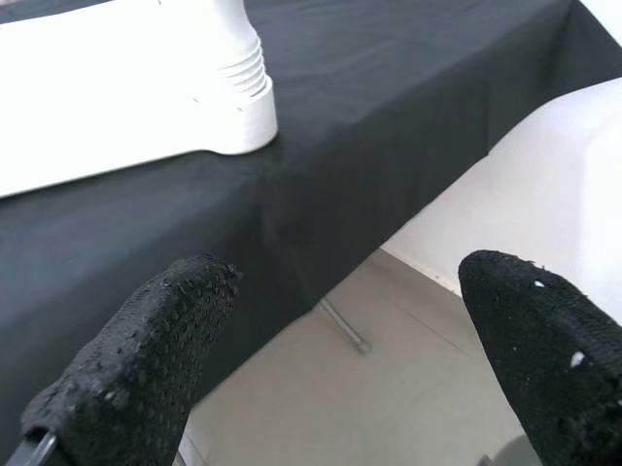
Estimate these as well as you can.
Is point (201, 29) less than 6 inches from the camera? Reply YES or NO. NO.
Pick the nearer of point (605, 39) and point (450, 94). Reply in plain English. The nearer to the camera, of point (605, 39) and point (450, 94), is point (450, 94).
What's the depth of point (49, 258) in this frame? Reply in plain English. The picture puts point (49, 258) at a depth of 9.4 inches.
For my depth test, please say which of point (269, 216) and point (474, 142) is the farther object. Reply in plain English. As for point (269, 216) and point (474, 142), the farther away is point (474, 142).
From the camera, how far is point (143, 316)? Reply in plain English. Point (143, 316) has a depth from the camera of 2.7 inches.
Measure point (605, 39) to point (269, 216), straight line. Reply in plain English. Point (605, 39) and point (269, 216) sit about 18.4 inches from each other.
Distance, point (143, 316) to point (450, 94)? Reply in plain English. Straight-line distance, point (143, 316) to point (450, 94): 14.5 inches.
